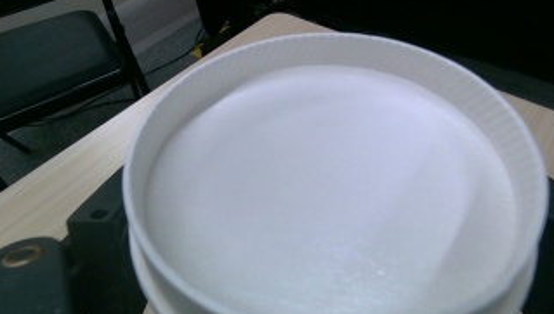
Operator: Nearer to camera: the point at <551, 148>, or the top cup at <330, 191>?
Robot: The top cup at <330, 191>
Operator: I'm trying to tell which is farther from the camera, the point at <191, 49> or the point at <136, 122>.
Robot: The point at <191, 49>
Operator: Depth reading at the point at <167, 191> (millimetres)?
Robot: 84 mm
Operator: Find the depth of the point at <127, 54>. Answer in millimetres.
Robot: 999 mm
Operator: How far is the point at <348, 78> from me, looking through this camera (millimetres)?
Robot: 110 mm
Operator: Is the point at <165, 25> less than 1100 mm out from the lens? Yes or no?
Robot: No
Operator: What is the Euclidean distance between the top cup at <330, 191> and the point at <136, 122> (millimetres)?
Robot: 394 mm
